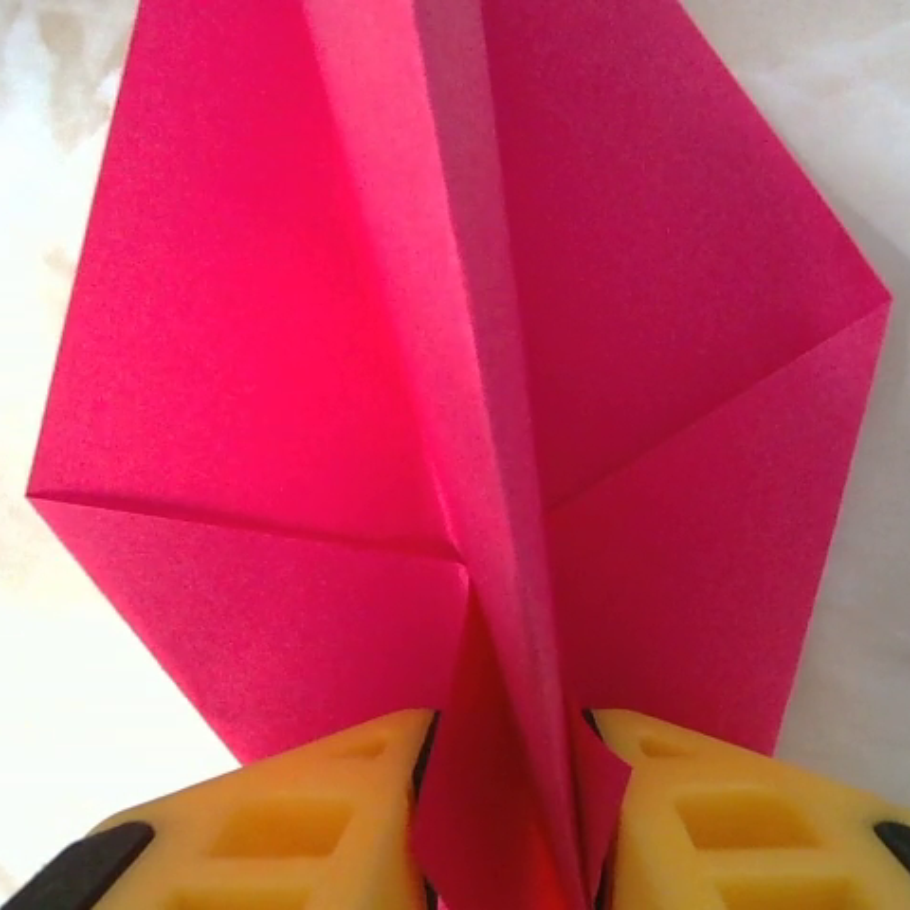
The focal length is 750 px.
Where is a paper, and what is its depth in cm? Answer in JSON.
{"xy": [520, 421], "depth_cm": 9.1}
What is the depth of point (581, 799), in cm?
8.1
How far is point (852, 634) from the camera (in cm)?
9.0
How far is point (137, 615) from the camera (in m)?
0.10
